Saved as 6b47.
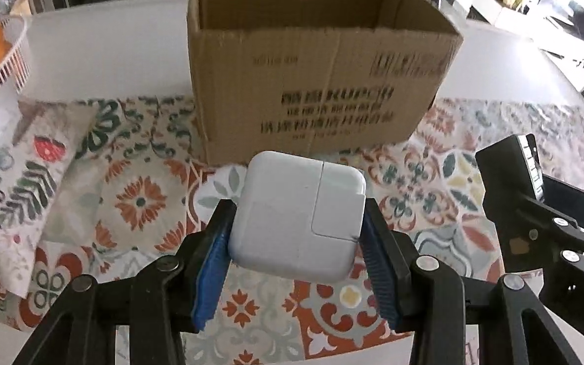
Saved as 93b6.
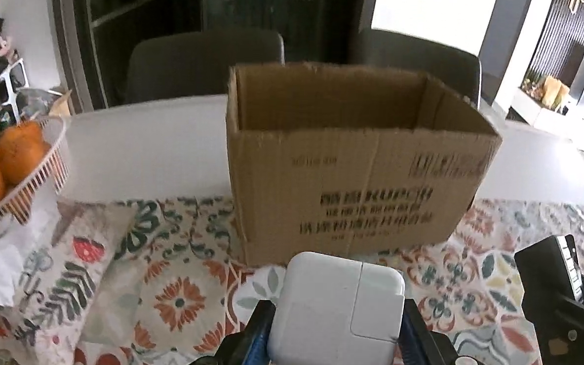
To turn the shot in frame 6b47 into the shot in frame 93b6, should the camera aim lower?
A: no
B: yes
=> A
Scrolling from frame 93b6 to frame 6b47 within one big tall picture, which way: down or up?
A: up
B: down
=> B
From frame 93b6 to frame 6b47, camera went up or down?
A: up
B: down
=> B
